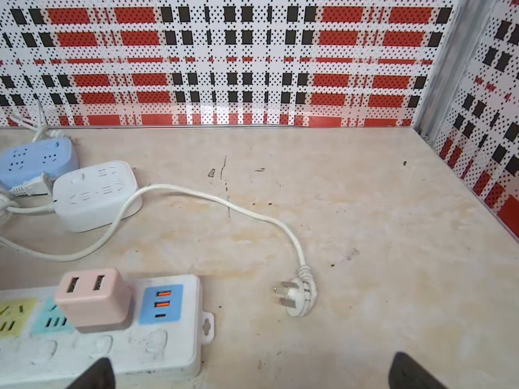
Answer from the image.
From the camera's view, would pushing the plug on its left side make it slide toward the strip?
No.
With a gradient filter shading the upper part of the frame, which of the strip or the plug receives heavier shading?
The plug.
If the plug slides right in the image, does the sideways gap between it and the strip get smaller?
No.
